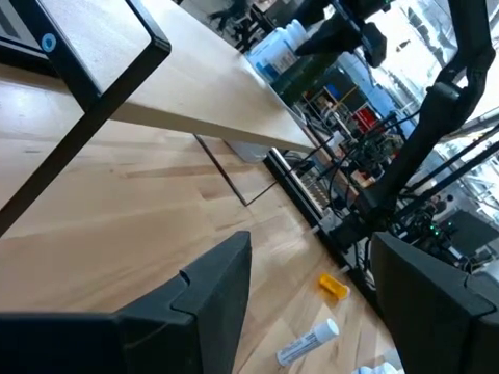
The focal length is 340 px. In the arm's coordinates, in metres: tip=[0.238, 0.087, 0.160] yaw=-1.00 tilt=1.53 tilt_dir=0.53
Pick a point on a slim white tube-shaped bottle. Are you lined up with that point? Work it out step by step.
Slim white tube-shaped bottle: at (324, 331)
Where the gripper would land if it went straight down: below the image
Error right in the image ≈ 0.171 m
Error up in the image ≈ 0.164 m
Image right, in the arm's axes = (cos(yaw), sin(yaw)) = (cos(-1.00), sin(-1.00)) = (0.540, -0.841)
Image up, in the arm's axes = (-sin(yaw), cos(yaw)) = (0.841, 0.540)
Move = error right * image right + error up * image up = 0.171 * (0.540, -0.841) + 0.164 * (0.841, 0.540) = (0.230, -0.055) m
New position = tip + move = (0.238, 0.087) + (0.230, -0.055) = (0.468, 0.032) m
Length of the move = sqrt(0.230^2 + (-0.055)^2) = 0.236 m
Lined up (within 0.02 m)? 0.236 >= 0.02, so no
